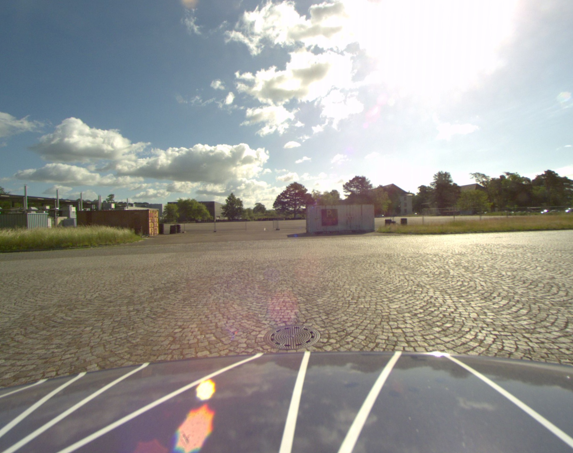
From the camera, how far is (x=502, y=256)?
9.38 m

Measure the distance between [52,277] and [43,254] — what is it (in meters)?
8.77

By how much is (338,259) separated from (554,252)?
29.0 ft

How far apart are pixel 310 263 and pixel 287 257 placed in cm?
175

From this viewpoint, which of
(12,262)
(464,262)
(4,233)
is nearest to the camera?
(464,262)

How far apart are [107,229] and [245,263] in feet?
53.9

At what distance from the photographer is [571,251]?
33.8 ft

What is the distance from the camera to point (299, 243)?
18.0 metres

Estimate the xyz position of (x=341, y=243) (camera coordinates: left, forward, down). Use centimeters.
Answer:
(-349, 1635, 102)

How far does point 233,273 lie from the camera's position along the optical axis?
831 cm

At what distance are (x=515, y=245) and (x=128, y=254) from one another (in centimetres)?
1949

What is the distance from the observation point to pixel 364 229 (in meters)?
24.3

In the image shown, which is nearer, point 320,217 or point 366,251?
point 366,251

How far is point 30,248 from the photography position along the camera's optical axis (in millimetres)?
18492

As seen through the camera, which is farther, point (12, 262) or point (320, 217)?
point (320, 217)

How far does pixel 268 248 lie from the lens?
1412 centimetres

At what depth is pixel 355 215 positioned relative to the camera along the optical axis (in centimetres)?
2420

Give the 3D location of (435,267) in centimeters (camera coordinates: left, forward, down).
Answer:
(-464, 801, 125)

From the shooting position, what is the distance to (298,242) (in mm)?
17589

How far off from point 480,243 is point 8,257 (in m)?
24.2

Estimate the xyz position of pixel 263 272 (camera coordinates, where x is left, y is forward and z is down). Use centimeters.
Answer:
(65, 840, 138)

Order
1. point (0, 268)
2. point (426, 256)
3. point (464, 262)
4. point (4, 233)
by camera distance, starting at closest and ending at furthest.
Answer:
point (464, 262) → point (426, 256) → point (0, 268) → point (4, 233)

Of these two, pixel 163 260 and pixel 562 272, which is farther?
pixel 163 260
